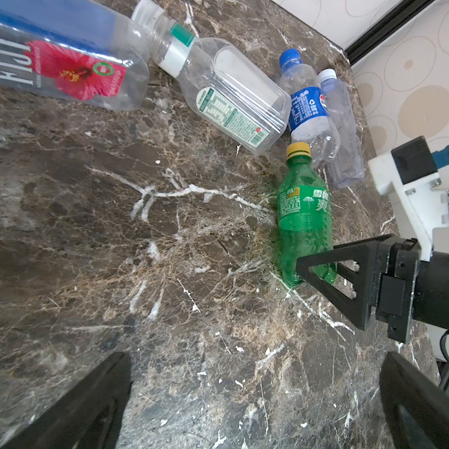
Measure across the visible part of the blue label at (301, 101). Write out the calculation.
Actual size ≈ 4.0 cm
Edges: (297, 91), (309, 118)
Size in pixels = √((309 − 297)² + (118 − 91)²) = 30 px
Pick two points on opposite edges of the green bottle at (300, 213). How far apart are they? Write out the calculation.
Actual size ≈ 5.8 cm
Edges: (278, 215), (330, 212)
Size in pixels = √((330 − 278)² + (215 − 212)²) = 52 px
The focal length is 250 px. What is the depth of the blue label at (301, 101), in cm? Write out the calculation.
Depth = focal length × actual size / size in pixels = 250 × 4.0 / 30 = 33.3 cm
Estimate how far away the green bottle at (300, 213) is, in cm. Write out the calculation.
Depth = focal length × actual size / size in pixels = 250 × 5.8 / 52 = 27.9 cm
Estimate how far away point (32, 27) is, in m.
0.143
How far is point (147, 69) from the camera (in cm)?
18.9
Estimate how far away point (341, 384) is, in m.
0.317
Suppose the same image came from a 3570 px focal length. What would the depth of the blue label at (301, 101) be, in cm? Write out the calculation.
Depth = focal length × actual size / size in pixels = 3570 × 4.0 / 30 = 476.0 cm
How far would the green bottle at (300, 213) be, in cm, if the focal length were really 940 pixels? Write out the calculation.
Depth = focal length × actual size / size in pixels = 940 × 5.8 / 52 = 104.8 cm
